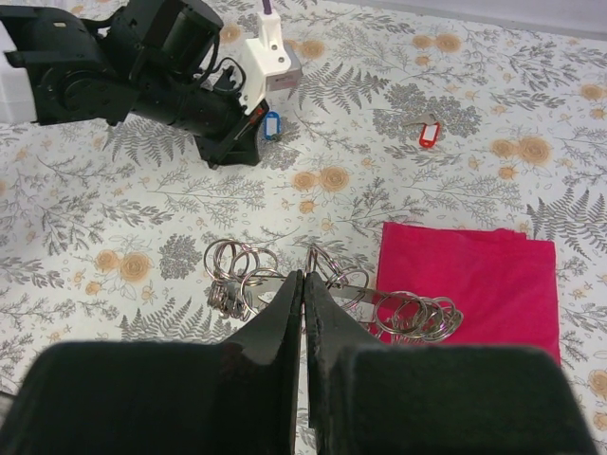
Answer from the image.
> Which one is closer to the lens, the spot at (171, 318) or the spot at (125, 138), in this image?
The spot at (171, 318).
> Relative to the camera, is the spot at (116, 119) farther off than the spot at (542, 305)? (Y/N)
N.
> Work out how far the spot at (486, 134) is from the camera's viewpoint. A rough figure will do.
526 millimetres.
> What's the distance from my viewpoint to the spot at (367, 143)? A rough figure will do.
529 millimetres.
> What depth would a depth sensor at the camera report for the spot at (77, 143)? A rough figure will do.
555 millimetres.
